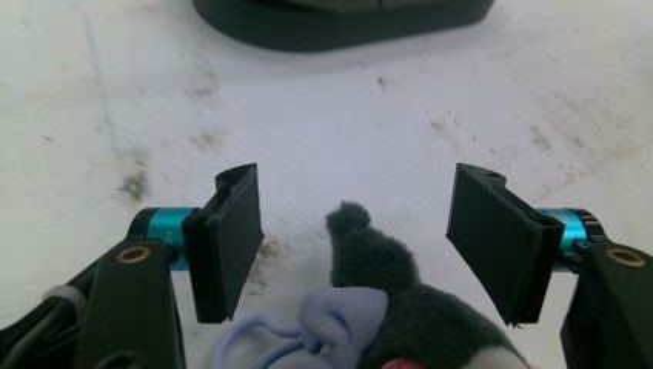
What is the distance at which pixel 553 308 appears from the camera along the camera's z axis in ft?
0.53

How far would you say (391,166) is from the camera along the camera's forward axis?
19.1cm

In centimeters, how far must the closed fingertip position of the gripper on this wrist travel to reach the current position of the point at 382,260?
3.8

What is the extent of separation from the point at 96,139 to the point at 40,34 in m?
0.10

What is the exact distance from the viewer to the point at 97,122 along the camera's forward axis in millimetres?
174

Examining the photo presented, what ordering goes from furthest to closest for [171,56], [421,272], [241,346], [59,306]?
[171,56] → [421,272] → [241,346] → [59,306]

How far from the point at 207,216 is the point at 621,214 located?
9.49 inches

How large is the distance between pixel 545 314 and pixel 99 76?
0.27m

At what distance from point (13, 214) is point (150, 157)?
0.189ft

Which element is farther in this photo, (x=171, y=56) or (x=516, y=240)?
(x=171, y=56)

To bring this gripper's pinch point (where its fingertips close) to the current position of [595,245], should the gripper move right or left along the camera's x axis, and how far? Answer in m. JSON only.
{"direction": "right", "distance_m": 0.046}

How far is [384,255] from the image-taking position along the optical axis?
14.2cm

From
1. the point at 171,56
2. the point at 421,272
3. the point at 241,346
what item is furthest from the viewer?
the point at 171,56

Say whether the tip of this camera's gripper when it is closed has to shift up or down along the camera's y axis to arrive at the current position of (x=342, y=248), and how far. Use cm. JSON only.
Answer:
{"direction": "down", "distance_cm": 2.1}

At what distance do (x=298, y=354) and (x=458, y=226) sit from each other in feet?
0.24

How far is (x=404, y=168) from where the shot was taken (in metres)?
0.19

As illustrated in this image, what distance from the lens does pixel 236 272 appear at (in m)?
0.09

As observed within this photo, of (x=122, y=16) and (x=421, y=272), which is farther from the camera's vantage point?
(x=122, y=16)

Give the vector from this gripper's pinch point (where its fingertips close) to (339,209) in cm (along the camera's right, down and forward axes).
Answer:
(-0.3, 0.5, 5.5)

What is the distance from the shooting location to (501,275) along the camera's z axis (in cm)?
8.3

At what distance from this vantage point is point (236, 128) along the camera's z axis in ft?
0.62

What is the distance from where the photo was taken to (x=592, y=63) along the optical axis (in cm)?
30.5

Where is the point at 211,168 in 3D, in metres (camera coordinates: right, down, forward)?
(-0.058, -0.008, 0.170)

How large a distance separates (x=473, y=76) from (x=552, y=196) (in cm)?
11.1

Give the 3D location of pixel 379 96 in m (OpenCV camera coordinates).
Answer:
(0.036, -0.060, 0.225)

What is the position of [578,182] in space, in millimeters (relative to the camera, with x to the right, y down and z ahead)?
(160, -2, 211)

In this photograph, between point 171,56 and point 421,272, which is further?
point 171,56
